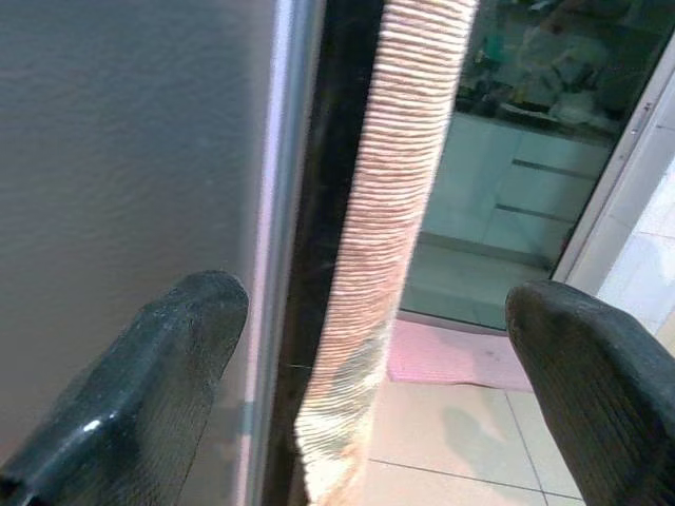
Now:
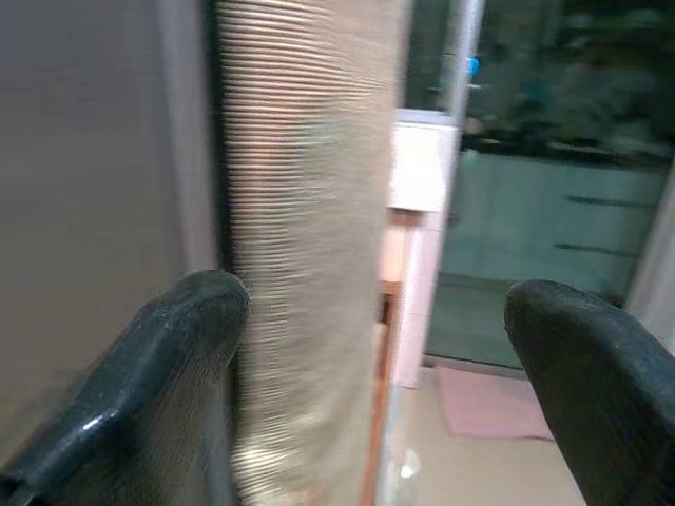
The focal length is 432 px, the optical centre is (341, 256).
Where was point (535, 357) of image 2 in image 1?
on the gripper
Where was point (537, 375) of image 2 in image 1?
on the gripper
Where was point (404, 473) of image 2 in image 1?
hidden
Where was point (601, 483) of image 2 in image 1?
on the gripper
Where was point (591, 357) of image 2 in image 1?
on the gripper
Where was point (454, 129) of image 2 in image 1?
hidden
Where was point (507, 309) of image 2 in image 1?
on the gripper
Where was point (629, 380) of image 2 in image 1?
on the gripper
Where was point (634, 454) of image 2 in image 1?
on the gripper
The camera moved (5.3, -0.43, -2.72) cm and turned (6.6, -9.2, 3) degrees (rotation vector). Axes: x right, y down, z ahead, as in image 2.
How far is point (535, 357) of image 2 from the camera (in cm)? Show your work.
Same point in image 1: it moves with the camera, so can't triangulate
Depth ~ 8.8 cm
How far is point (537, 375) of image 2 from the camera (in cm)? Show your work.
Same point in image 1: it moves with the camera, so can't triangulate
Depth ~ 8.7 cm
